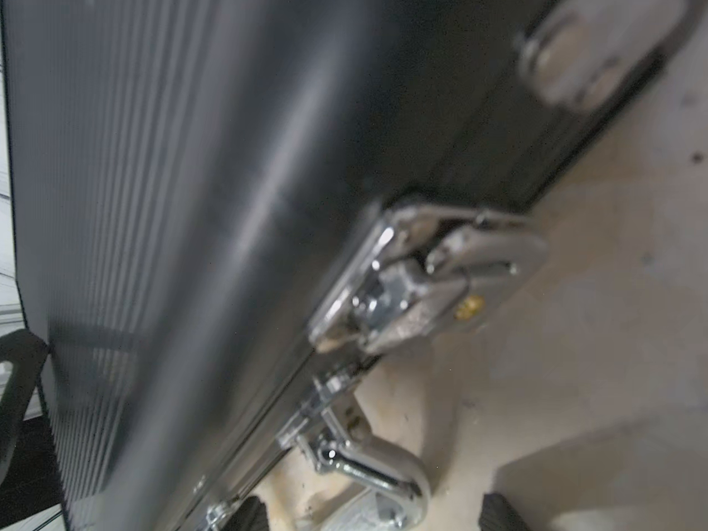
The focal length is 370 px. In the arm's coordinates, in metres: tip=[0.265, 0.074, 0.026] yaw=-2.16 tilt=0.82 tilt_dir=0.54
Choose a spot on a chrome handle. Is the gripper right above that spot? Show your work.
Chrome handle: pixel (369, 478)
Spot straight below the gripper: (393, 492)
Offset right in the image ≈ -0.001 m
Offset up in the image ≈ 0.007 m
Image right, in the arm's axes = (cos(yaw), sin(yaw)) = (cos(-2.16), sin(-2.16)) = (-0.556, -0.831)
Image up, in the arm's axes = (-sin(yaw), cos(yaw)) = (0.831, -0.556)
Move = offset right × image right + offset up × image up = -0.001 × (-0.556, -0.831) + 0.007 × (0.831, -0.556) = (0.006, -0.003) m
Goal = tip + move = (0.265, 0.074) + (0.006, -0.003) = (0.271, 0.071) m
Distance to move = √(0.006² + (-0.003)²) = 0.007 m
Lined up (within 0.02 m)? 0.007 < 0.02, so yes
